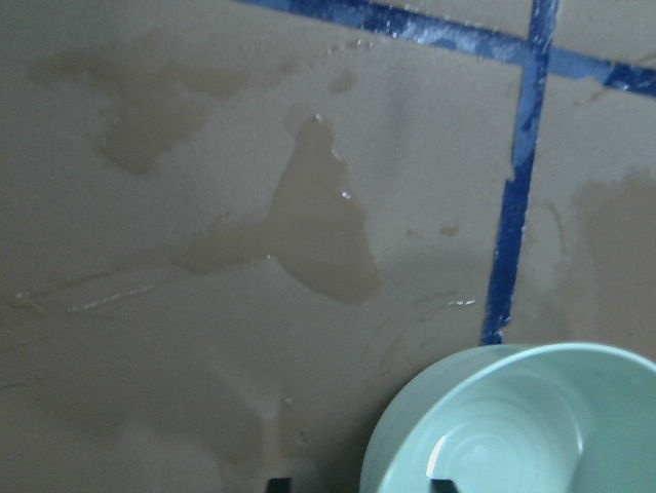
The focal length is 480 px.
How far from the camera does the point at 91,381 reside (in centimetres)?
15.9

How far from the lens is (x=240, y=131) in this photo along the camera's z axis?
164 millimetres

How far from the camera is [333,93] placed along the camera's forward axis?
16.8cm

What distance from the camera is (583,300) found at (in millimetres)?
187

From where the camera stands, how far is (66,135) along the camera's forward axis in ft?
0.508

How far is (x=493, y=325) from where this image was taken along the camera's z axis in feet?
0.594

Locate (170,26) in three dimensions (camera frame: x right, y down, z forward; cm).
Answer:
(-5.2, -7.3, 15.9)

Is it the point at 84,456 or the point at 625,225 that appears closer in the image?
the point at 84,456

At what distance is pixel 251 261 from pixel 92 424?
0.076 metres

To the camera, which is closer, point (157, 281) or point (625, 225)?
point (157, 281)

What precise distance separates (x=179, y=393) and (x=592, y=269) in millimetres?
162

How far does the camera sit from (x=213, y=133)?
0.532 feet

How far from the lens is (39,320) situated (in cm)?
15.6

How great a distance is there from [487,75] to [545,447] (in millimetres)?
143

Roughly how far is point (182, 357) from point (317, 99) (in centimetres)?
10.1

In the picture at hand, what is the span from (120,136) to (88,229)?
33 mm

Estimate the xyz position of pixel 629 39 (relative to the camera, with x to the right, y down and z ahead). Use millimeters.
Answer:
(118, -81, 185)

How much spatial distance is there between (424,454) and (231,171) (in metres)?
0.123

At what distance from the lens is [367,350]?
0.174m

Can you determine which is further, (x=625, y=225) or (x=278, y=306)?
(x=625, y=225)

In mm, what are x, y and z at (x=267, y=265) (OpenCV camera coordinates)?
(-21, 7, 167)
